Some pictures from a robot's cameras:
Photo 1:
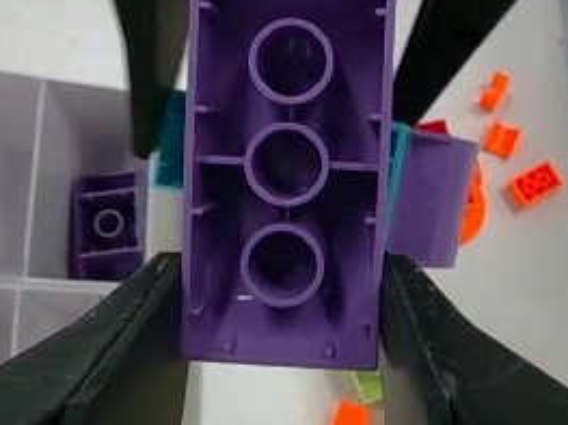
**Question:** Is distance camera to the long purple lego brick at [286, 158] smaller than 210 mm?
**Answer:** yes

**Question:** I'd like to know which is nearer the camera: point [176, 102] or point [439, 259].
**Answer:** point [439, 259]

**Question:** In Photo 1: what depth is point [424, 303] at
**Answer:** 116 mm

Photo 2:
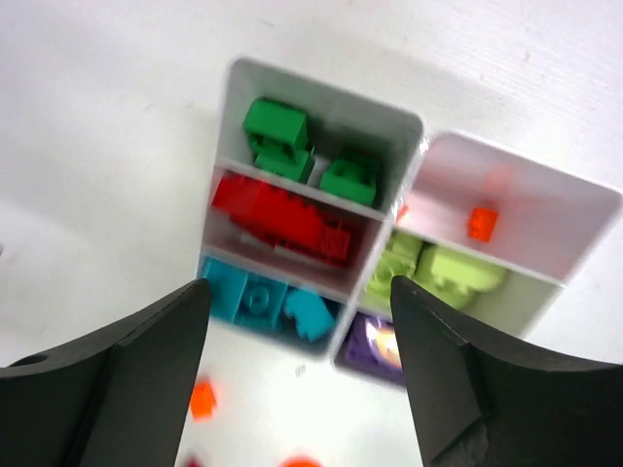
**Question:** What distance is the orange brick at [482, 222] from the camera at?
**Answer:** 289 mm

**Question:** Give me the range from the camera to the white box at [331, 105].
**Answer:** 194 mm

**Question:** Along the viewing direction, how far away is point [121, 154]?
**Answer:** 310 mm

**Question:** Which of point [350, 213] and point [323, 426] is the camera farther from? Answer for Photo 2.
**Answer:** point [323, 426]

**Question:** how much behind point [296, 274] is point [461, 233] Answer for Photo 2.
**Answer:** 70 mm

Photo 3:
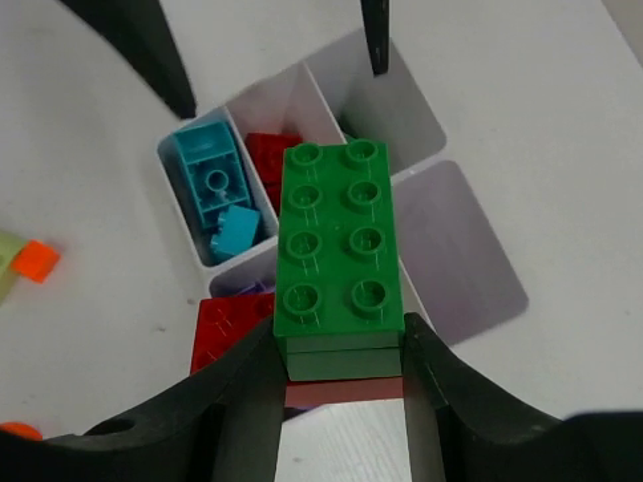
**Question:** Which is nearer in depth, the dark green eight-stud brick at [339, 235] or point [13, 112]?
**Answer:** the dark green eight-stud brick at [339, 235]

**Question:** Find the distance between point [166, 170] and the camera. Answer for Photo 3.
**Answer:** 330 mm

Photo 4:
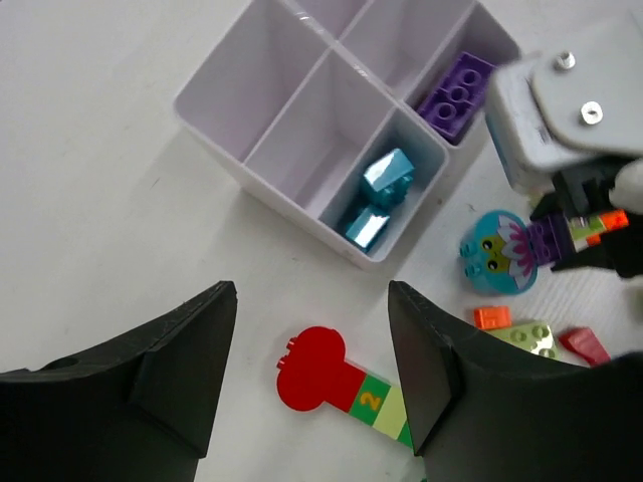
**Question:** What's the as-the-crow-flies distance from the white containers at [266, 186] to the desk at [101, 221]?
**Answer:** 206 mm

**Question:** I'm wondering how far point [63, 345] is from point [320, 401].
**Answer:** 230 mm

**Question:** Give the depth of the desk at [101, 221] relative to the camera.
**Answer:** 354 mm

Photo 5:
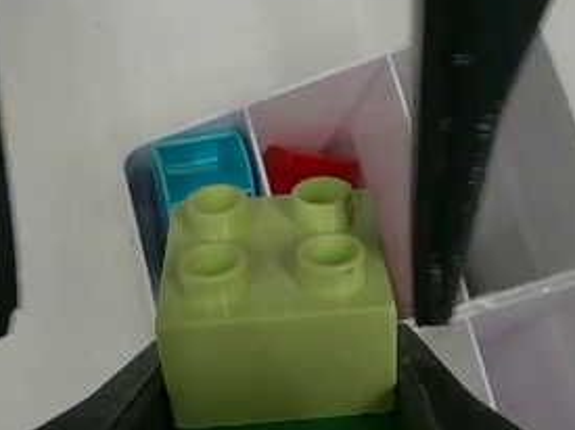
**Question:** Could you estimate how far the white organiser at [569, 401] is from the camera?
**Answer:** 294 mm

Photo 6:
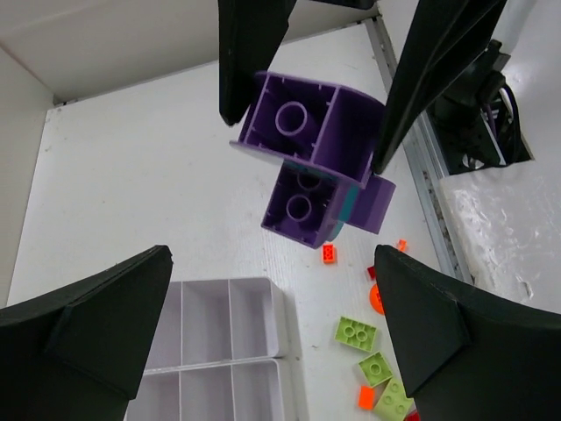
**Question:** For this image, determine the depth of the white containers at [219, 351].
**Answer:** 463 mm

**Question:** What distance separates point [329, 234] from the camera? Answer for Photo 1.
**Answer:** 136 mm

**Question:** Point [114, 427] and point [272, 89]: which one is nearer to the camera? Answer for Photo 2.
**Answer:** point [114, 427]

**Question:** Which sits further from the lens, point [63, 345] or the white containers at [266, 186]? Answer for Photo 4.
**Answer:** point [63, 345]

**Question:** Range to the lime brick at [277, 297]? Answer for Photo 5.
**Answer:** 110 mm

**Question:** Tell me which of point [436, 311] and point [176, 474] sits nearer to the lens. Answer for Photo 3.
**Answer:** point [176, 474]

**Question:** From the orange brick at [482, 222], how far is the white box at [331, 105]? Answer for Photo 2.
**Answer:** 161 mm

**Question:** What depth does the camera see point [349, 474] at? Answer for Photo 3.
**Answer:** 345 mm

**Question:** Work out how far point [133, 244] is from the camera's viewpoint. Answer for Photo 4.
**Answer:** 347 mm

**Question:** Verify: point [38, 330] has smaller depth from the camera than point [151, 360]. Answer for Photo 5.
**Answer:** no

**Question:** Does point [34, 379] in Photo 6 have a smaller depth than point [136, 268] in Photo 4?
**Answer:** yes

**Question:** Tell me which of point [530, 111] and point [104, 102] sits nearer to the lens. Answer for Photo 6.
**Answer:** point [530, 111]

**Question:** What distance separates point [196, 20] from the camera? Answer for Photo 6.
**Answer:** 662 mm

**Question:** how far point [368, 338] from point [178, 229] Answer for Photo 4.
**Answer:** 190 mm

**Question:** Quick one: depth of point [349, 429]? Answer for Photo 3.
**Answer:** 355 mm

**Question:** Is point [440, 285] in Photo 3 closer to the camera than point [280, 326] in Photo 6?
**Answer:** yes

